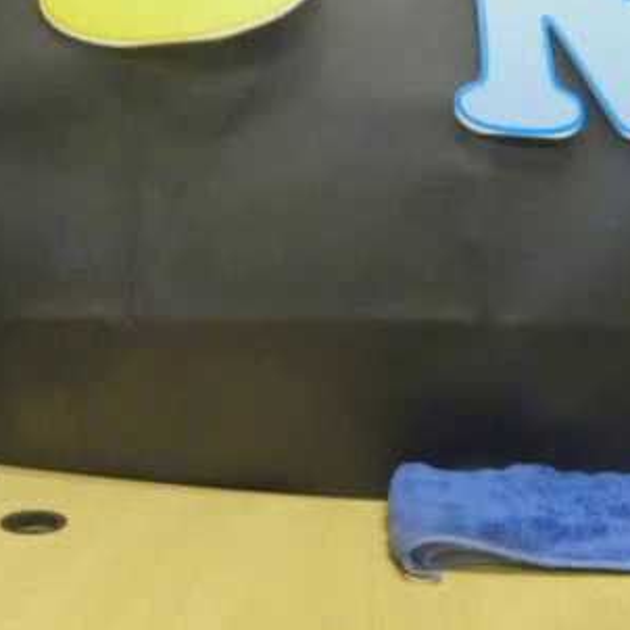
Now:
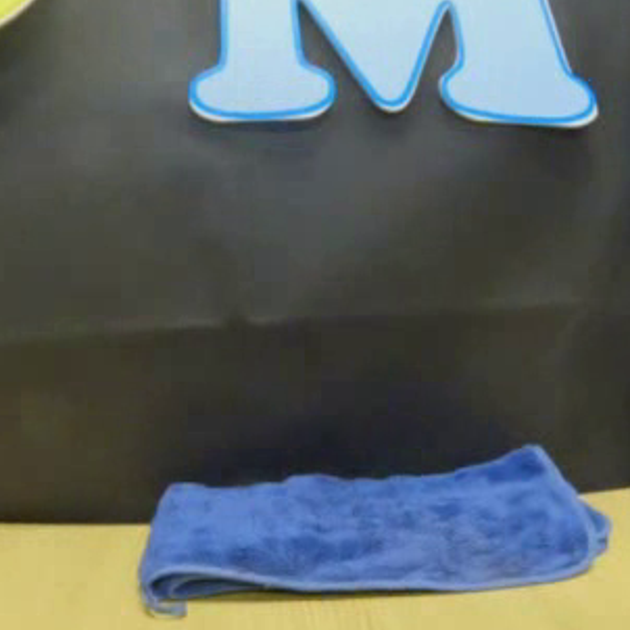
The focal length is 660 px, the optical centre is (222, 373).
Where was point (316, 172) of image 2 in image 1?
[561, 187]
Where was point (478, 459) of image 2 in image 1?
out of view
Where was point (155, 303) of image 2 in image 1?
[415, 295]
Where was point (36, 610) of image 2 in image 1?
[297, 570]
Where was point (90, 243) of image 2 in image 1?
[359, 233]
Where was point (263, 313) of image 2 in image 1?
[511, 313]
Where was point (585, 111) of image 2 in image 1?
out of view
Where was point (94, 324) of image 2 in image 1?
[357, 309]
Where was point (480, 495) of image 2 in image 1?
out of view
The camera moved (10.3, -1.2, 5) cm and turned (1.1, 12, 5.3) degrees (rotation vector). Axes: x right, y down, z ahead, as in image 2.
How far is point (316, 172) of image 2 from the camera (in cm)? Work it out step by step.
Same point in image 1: (561, 187)
Lens distortion: too large to triangulate
Depth ~ 55.4 cm
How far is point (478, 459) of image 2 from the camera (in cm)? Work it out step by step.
Same point in image 1: out of view, so can't triangulate
Depth ~ 59.4 cm
